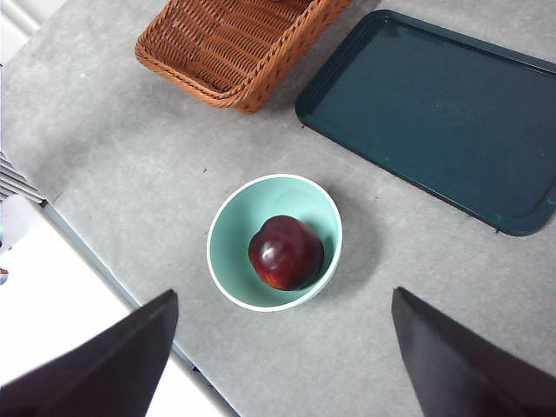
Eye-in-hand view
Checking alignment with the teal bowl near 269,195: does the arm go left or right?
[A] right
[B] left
B
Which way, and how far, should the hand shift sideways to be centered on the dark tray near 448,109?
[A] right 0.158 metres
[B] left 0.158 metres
A
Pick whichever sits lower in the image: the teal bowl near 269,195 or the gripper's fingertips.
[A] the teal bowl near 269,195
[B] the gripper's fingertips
B
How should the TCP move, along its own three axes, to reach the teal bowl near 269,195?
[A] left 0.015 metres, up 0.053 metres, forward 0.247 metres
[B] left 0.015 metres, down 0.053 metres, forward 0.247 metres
B
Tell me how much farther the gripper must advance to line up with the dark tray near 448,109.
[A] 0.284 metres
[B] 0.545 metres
A
